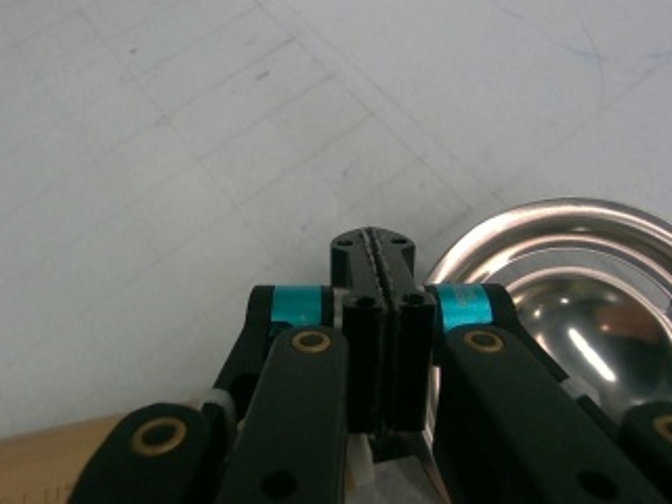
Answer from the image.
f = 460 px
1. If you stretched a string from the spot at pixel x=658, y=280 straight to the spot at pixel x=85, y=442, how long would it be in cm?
Best guess: 11.8 cm.
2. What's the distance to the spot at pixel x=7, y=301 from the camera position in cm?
It's roughly 11.1 cm from the lens.
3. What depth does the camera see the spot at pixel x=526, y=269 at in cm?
Its depth is about 9.8 cm.
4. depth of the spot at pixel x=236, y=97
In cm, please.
Estimated at 13.4 cm.
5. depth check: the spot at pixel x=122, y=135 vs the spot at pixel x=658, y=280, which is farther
That would be the spot at pixel x=122, y=135.
